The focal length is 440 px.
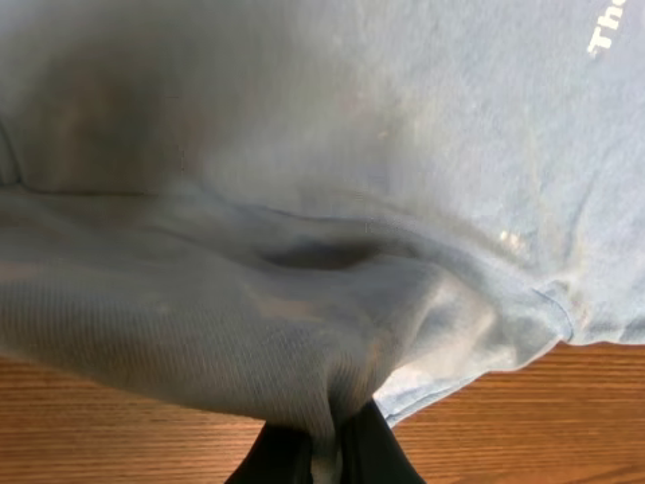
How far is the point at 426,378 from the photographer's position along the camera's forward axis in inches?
7.41

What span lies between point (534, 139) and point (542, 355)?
4.04 inches

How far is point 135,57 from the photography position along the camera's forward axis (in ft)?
0.412

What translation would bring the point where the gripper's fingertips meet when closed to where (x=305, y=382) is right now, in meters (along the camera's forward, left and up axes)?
(-0.009, 0.005, 0.006)

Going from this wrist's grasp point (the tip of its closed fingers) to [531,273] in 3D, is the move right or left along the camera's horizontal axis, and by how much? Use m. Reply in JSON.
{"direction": "right", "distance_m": 0.083}

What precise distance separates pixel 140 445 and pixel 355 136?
152 millimetres

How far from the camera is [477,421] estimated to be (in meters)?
0.208

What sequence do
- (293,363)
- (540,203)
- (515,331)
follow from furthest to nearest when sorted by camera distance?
(515,331)
(540,203)
(293,363)

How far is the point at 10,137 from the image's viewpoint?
0.423ft

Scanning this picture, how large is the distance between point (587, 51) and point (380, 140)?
7.7cm

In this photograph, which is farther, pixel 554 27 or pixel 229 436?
pixel 229 436

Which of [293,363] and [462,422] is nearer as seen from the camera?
[293,363]

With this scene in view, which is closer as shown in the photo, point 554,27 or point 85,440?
point 554,27

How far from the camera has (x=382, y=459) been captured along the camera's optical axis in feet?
0.197

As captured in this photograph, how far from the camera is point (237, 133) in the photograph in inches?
5.43

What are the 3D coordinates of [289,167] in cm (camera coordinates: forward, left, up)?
(14.4, 1.1, 2.5)

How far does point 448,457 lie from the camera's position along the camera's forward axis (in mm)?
215

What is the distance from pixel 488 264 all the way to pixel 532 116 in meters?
0.057

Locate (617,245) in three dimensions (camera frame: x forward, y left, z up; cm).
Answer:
(17.7, -12.2, -0.1)

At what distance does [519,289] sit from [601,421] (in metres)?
0.109

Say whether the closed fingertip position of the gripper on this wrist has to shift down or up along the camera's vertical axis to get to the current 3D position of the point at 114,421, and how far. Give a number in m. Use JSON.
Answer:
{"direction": "down", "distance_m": 0.038}

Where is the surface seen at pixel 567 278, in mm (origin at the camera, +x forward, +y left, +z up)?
(179, -102, -15)

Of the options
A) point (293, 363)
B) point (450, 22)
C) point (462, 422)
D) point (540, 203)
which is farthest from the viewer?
point (462, 422)

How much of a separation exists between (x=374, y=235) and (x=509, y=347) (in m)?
0.087

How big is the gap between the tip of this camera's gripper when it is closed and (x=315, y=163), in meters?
0.078

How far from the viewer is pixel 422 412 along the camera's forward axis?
0.659 feet

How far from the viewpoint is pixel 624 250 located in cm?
17.8
